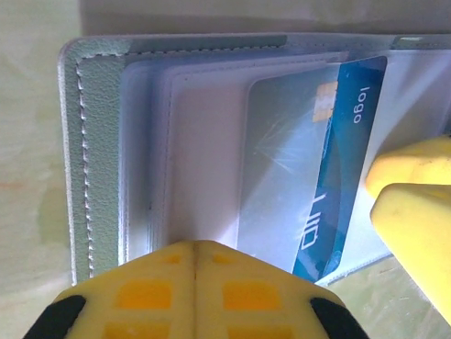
For alignment with the card holder at 141,96, the direction of travel is left.
To land the fingertips on the blue credit card at 321,248, translate the gripper 0.05 m right, 0.03 m down and 0.03 m forward.
In this image, the depth of the card holder at 141,96 is roughly 0.08 m.
